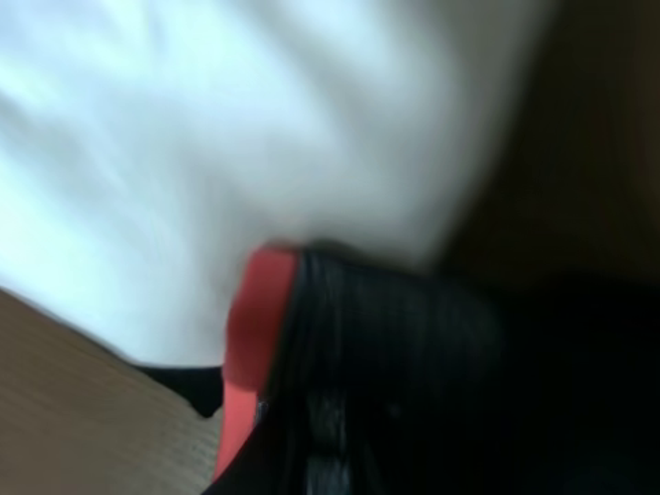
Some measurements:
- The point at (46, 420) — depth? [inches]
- 6.3 inches.
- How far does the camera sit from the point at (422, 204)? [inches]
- 5.5 inches.
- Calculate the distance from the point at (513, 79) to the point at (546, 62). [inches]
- 0.5 inches.
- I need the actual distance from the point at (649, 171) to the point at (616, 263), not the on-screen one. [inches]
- 1.2 inches.
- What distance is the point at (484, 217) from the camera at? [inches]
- 5.5 inches.
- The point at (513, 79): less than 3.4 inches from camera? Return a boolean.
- False
